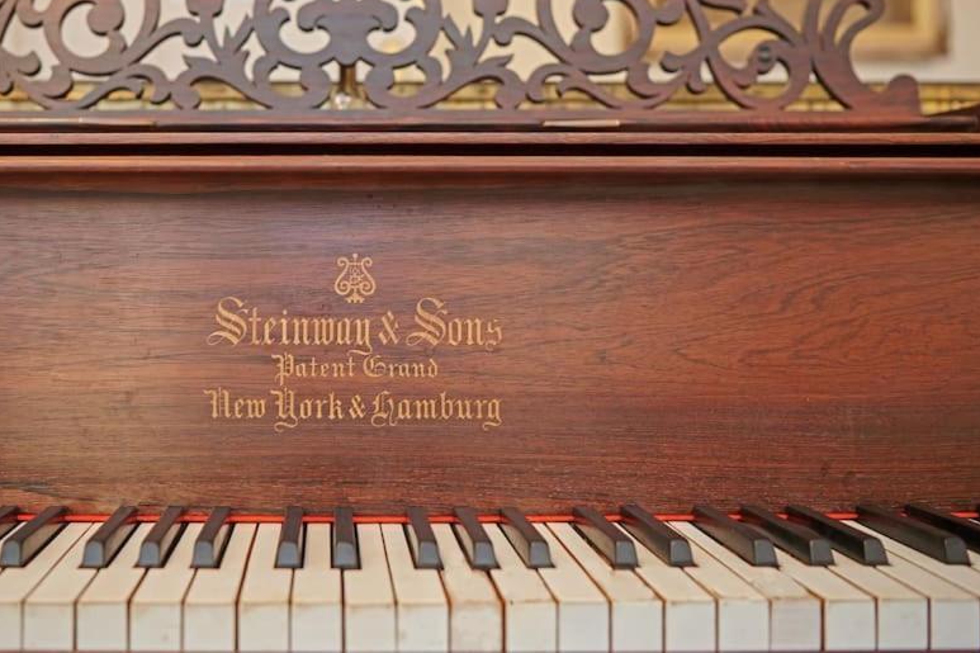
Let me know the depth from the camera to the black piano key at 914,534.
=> 55.3 cm
